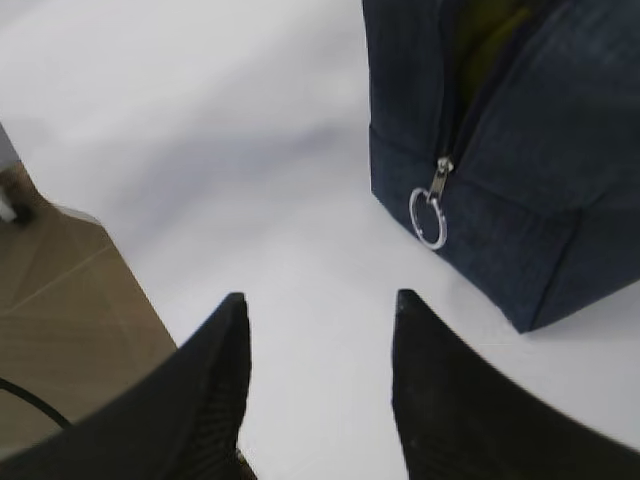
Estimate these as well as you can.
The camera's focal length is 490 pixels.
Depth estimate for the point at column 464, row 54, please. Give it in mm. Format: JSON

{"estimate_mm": 187}

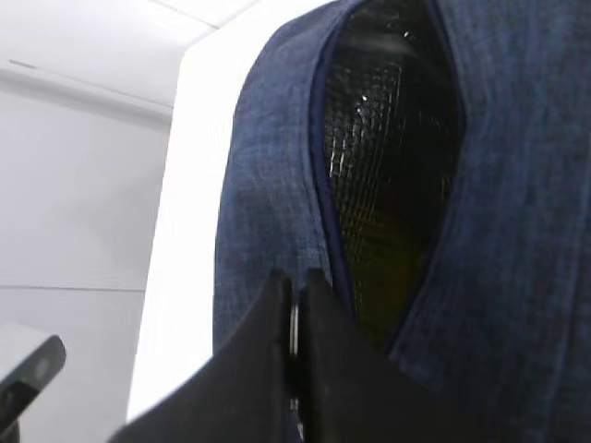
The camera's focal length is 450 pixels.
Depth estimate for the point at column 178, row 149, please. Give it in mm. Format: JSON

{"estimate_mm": 739}

